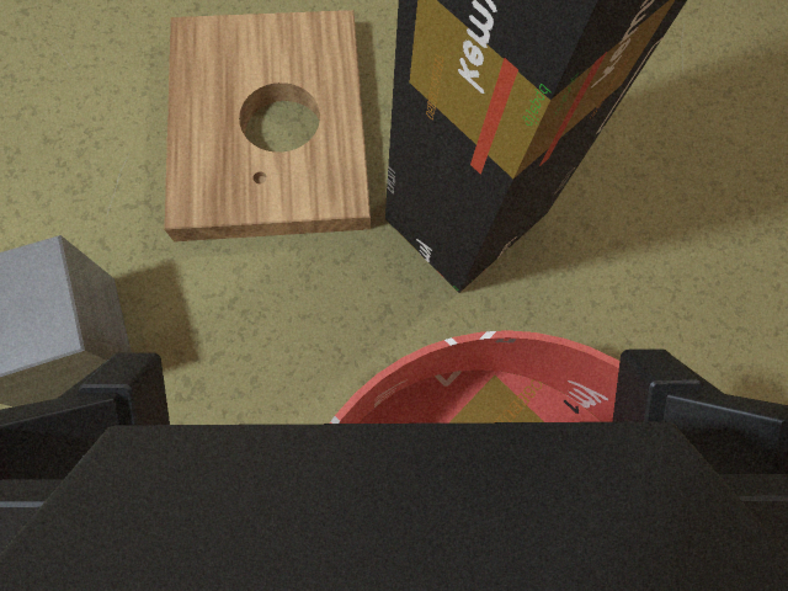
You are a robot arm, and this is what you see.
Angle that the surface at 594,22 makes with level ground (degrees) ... 89 deg
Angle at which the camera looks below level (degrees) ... 72 deg
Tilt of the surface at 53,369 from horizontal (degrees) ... 90 deg
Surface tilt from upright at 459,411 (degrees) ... 90 deg
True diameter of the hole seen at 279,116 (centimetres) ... 3.1 centimeters
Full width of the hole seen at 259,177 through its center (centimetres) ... 0.5 centimeters
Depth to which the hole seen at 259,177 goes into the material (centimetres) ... 0.3 centimeters
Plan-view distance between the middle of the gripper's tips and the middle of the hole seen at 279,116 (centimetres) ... 12.5 centimeters
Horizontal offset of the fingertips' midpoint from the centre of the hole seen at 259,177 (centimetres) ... 10.3 centimeters
